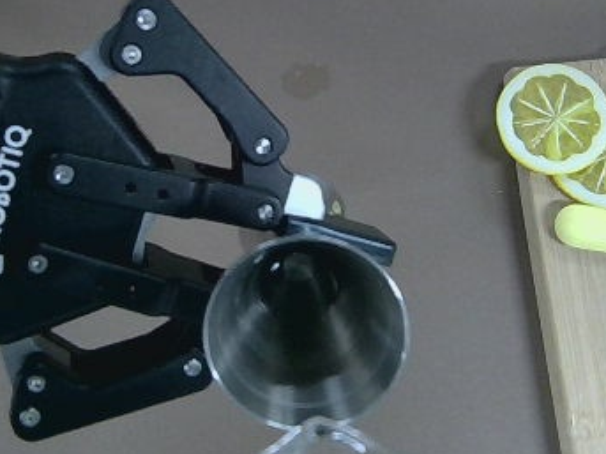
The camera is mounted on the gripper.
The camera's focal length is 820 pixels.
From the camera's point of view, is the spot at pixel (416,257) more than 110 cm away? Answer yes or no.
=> no
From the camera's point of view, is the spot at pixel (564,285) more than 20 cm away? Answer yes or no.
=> yes
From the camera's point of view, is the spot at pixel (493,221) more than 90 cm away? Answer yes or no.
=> no
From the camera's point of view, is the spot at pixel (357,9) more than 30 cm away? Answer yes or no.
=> yes
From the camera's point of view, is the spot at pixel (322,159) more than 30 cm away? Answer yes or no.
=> yes
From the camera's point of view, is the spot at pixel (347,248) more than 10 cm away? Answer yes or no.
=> yes
